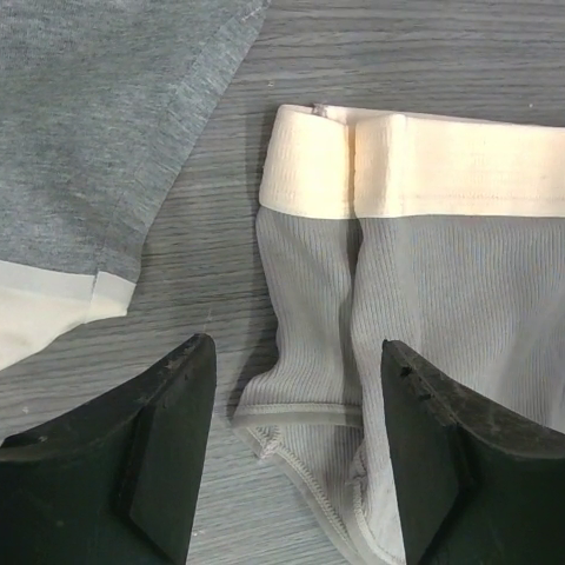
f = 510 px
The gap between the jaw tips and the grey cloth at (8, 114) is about 11.1 centimetres.
